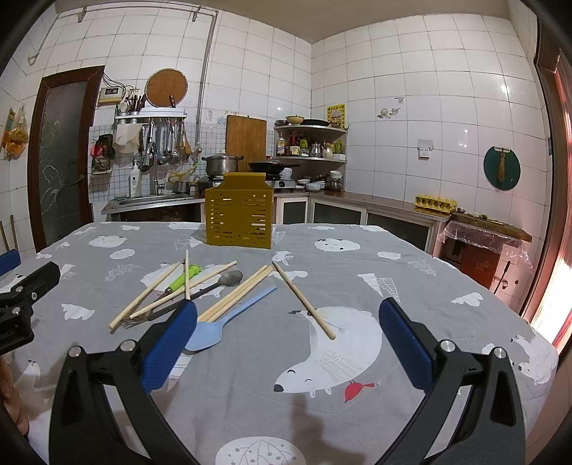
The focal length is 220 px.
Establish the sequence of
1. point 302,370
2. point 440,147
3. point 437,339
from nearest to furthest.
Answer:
point 302,370
point 437,339
point 440,147

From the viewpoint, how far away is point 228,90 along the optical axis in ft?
5.47

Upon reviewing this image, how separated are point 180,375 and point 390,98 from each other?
7.410 feet

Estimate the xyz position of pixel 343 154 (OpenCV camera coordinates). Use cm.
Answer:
(58.1, -82.7, 210.8)

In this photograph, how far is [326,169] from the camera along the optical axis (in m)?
2.27

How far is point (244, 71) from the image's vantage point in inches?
66.87

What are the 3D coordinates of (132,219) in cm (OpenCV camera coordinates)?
(-90.7, -9.1, 106.4)

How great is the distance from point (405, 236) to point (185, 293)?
1339 mm

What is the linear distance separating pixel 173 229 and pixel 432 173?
6.045ft

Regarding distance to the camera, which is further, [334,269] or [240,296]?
[334,269]

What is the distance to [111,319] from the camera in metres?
0.20

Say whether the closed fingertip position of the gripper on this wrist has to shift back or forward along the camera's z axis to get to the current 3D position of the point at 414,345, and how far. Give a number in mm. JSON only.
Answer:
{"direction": "back", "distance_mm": 62}

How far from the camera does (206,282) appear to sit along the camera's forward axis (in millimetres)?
325

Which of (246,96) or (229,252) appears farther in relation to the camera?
(246,96)

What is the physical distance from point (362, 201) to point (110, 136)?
188.6 centimetres

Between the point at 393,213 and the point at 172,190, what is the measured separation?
1.62m

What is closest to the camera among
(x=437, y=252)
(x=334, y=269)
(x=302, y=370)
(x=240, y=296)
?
(x=302, y=370)

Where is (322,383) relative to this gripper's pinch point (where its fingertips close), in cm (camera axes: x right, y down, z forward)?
(3.0, 9.5, 3.1)

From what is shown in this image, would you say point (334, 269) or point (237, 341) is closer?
point (237, 341)

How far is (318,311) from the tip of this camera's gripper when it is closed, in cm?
16.0

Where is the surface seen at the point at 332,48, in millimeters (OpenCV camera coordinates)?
(541, -2212, 1874)

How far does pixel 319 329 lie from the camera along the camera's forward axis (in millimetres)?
236

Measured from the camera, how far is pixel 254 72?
176.1 cm

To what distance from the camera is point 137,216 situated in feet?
3.53

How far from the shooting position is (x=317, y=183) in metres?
2.16

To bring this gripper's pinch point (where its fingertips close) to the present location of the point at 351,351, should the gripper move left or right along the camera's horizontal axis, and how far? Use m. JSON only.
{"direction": "right", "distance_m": 0.067}

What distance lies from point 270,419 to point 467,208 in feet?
6.17
